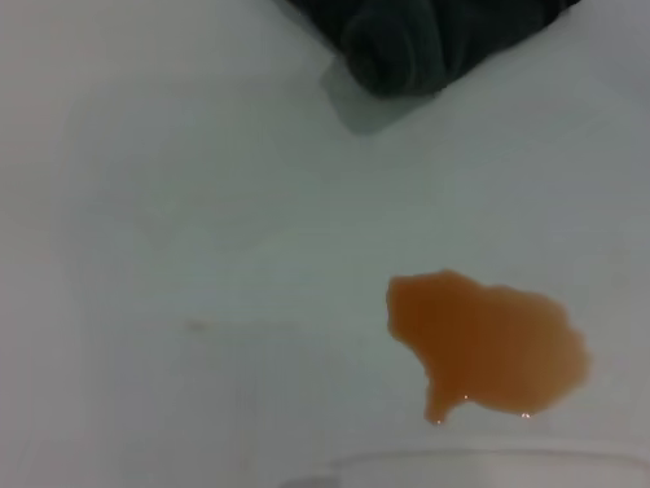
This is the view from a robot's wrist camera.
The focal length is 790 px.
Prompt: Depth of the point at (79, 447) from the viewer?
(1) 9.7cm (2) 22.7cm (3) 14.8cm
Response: 2

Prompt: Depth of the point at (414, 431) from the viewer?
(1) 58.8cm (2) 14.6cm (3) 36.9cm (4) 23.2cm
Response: 4

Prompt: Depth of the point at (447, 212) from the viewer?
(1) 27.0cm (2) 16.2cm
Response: 1

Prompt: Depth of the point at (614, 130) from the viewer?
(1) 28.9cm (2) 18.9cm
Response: 1

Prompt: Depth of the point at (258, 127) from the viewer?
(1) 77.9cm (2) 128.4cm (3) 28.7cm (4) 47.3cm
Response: 3

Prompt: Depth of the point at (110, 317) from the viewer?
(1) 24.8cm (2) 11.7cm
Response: 1

